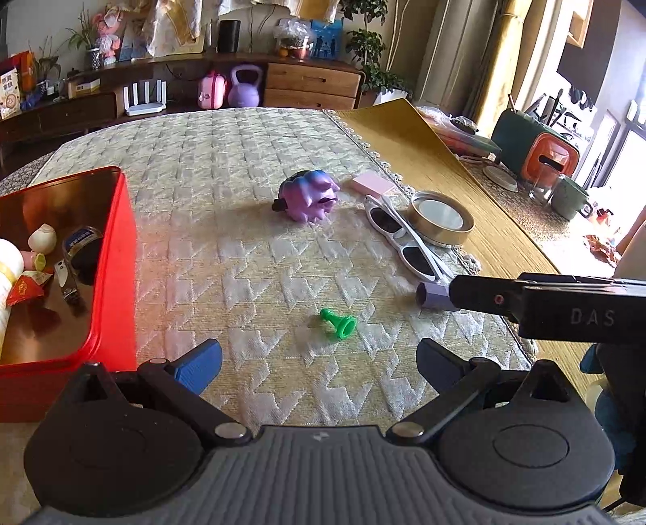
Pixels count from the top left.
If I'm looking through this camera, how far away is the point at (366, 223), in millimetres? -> 304 mm or so.
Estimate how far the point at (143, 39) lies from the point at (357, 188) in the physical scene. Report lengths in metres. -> Roughly 1.796 m in a straight line.
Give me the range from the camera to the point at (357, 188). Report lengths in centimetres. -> It's roughly 34.6 cm from the lens.
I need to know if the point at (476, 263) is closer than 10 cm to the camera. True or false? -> false
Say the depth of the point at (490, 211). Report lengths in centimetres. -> It's roughly 39.5 cm from the lens.
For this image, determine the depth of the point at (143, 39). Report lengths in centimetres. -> Roughly 113.0 cm from the viewpoint.
